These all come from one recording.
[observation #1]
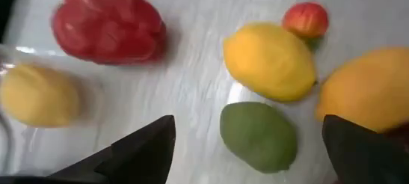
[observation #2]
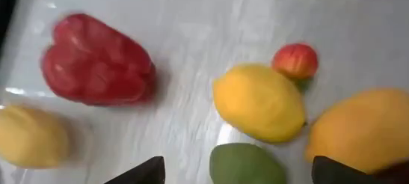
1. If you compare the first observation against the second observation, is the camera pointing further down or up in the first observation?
down
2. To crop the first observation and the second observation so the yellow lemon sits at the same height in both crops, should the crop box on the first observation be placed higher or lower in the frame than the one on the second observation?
higher
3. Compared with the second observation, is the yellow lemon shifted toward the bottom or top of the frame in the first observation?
top
